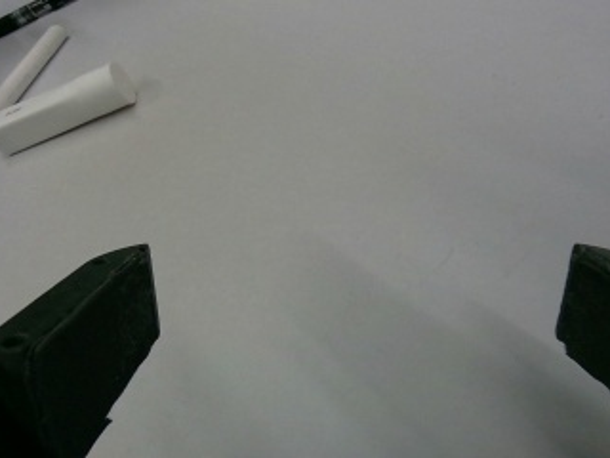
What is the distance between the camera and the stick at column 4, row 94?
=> about 0.29 meters
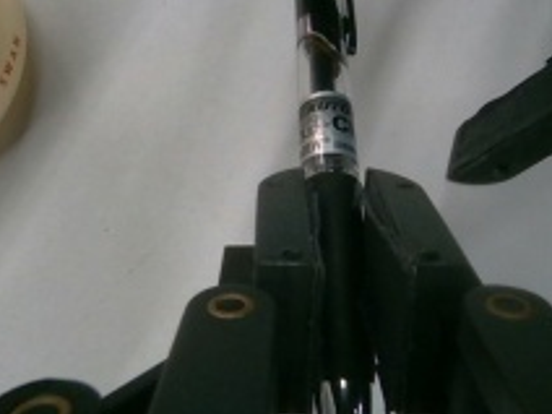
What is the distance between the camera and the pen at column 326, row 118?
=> about 0.10 meters
